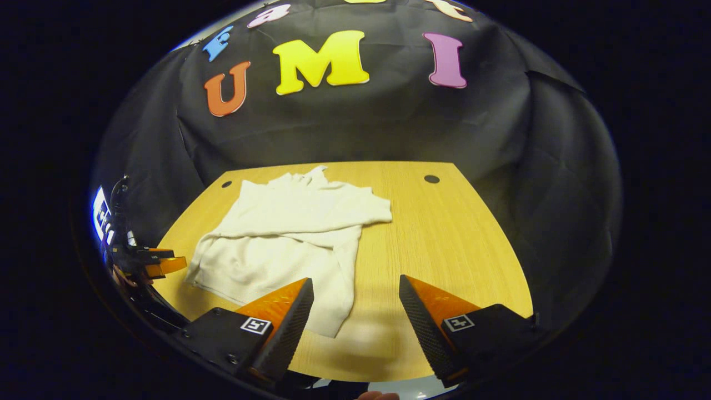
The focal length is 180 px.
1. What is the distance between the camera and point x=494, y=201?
69.8 cm
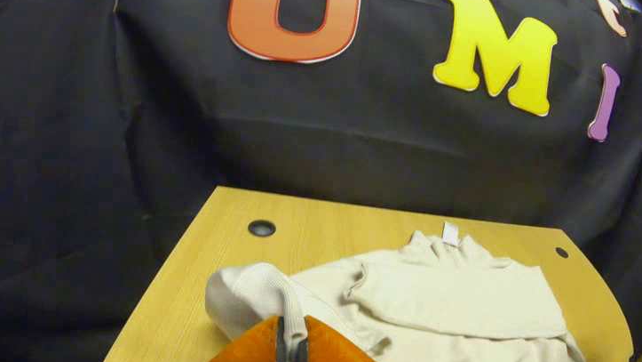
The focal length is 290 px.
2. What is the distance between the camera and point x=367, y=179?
64.0 cm
